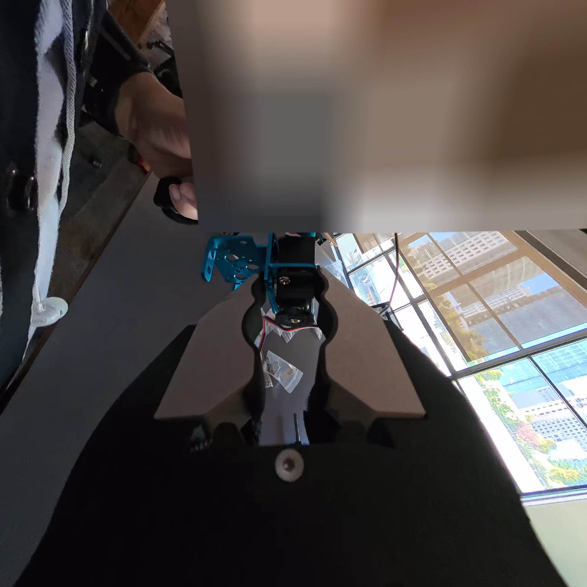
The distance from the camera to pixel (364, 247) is 5.0 meters.
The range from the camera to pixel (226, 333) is 0.1 meters.
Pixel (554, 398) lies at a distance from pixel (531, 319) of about 0.9 meters.
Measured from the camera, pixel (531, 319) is 2.9 meters away.
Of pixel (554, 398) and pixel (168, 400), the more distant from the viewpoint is pixel (554, 398).
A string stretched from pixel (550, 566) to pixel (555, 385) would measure 3.8 meters.
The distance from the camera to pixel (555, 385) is 2.6 meters.
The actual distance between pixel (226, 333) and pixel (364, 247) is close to 5.2 meters.
